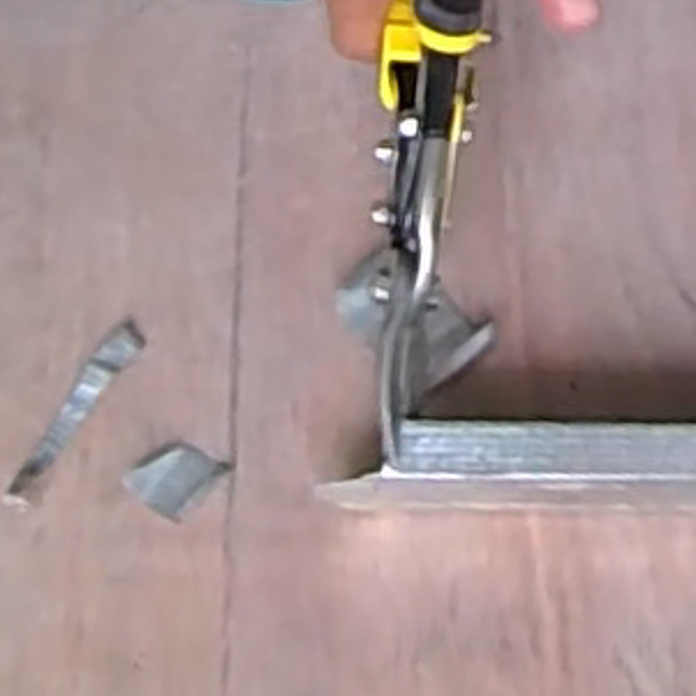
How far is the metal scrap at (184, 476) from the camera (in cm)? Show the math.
Opposite edges: (145, 507), (202, 450)
Actual size ≈ 2.8 cm
Size in the image = √((202 − 145)² + (507 − 450)²) = 81 px
Focal length ≈ 1440 px
Depth = focal length × actual size ÷ size in the image = 1440 × 2.8 ÷ 81 = 49.8 cm
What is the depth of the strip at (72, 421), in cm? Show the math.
Opposite edges: (136, 324), (6, 501)
Actual size ≈ 7.8 cm
Size in the image = √((136 − 6)² + (501 − 324)²) = 220 px
Depth = focal length × actual size ÷ size in the image = 1440 × 7.8 ÷ 220 = 51.1 cm
